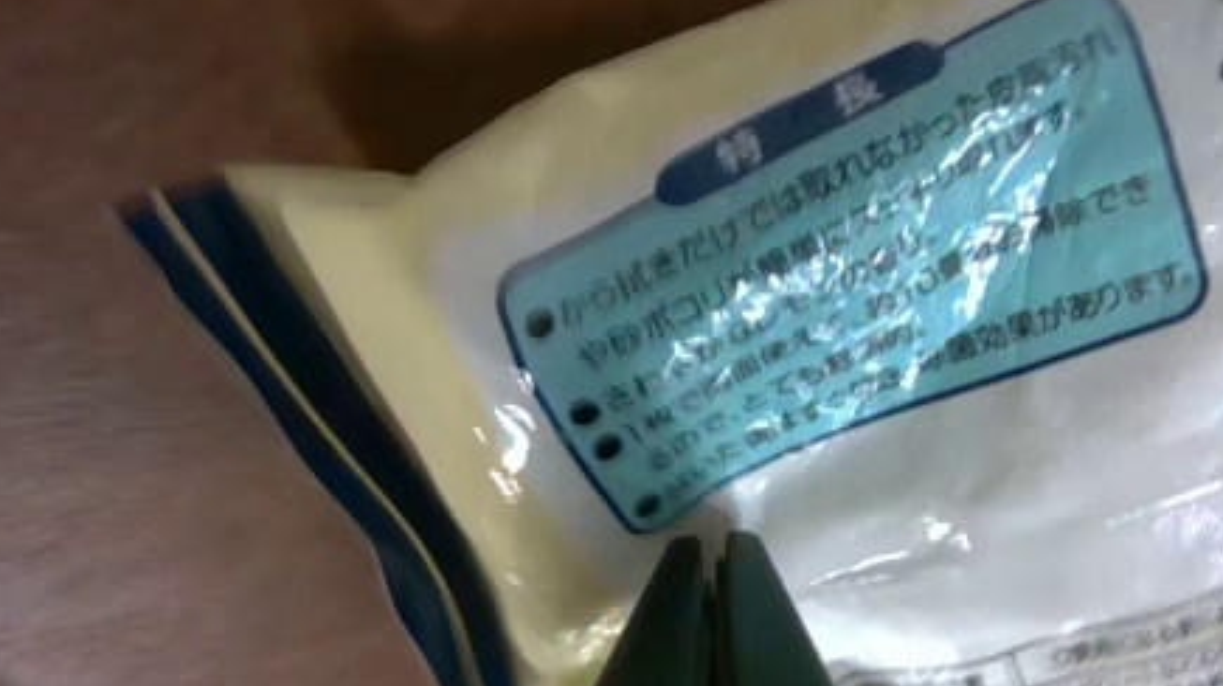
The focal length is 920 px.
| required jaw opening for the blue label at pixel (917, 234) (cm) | 3.0 |
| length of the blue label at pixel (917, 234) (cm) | 6.0 |
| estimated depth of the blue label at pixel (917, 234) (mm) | 81 |
